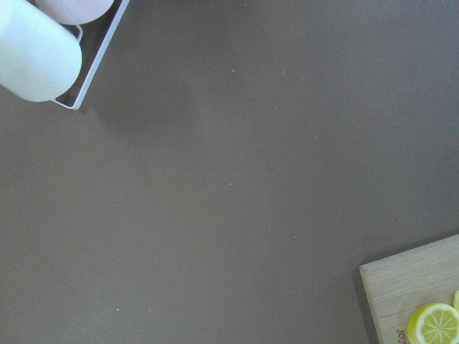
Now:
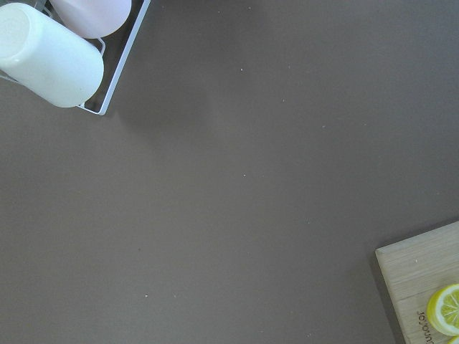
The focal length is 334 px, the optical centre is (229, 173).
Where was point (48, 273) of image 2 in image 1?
[7, 282]
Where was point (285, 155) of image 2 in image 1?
[274, 165]
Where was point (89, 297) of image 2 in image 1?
[53, 309]
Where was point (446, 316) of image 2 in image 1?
[426, 335]
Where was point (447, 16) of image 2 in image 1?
[444, 33]
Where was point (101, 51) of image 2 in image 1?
[78, 38]
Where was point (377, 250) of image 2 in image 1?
[361, 267]
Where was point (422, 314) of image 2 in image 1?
[402, 332]
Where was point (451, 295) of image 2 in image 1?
[432, 314]
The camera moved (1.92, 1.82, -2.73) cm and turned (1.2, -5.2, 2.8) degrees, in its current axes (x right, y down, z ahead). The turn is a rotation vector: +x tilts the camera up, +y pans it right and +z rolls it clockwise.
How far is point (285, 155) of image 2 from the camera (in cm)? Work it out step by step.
In image 1: (274, 165)
Lens distortion: small
Without the rotation = (274, 165) rotated by (-1.2, 5.2, -2.8) degrees = (305, 169)
Disparity in x = 305 − 285 = 20 px
Pixels from centre = 305 − 229 = 76 px
Depth = (focal length × move right − pixels from centre × move ahead) / disparity = (334 × 1.92 − 76 × (-2.73)) / 20 = (641.28 − (-207.48)) / 20 = 848.76 / 20 = 42.4 cm
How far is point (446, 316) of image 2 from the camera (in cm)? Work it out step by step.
In image 1: (426, 335)
Lens distortion: small
Without the rotation = (426, 335) rotated by (-1.2, 5.2, -2.8) degrees = (480, 343)
Disparity in x = 480 − 446 = 34 px
Pixels from centre = 480 − 229 = 251 px
Depth = (focal length × move right − pixels from centre × move ahead) / disparity = (334 × 1.92 − 251 × (-2.73)) / 34 = (641.28 − (-685.23)) / 34 = 1326.51 / 34 = 39.0 cm
